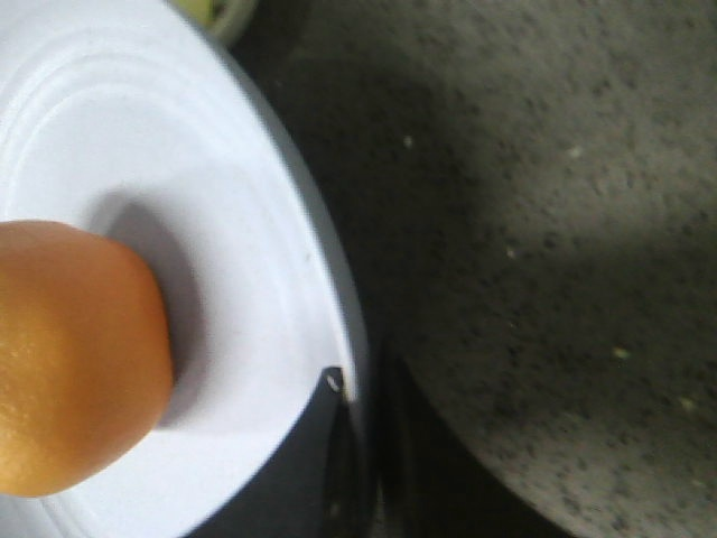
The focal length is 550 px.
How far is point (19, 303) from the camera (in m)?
0.130
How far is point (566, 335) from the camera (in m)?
0.139
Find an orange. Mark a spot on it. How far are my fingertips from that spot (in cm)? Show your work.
Where the fingertips would meet: at (369, 407), depth ≈ 11.7 cm
Orange: at (85, 367), depth ≈ 13.3 cm
Forward = object depth - fingertip depth = 13.3 - 11.7 = 1.6 cm
Right of the fingertips ≈ -6.7 cm
Down from the fingertips ≈ -0.5 cm
Straight-line distance = √(forward² + right² + down²) = √(1.6² + (-6.7)² + (-0.5)²) = 6.9 cm
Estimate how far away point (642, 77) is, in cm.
12.6
